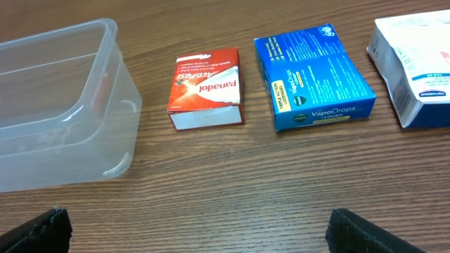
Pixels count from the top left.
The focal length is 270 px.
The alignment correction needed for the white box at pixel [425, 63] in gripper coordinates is 18 cm to the right and 3 cm up.
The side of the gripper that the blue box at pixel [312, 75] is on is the right.
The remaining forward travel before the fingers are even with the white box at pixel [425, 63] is 14 cm.
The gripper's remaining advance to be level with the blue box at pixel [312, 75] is 17 cm.
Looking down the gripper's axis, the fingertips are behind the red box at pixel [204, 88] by 19 cm.
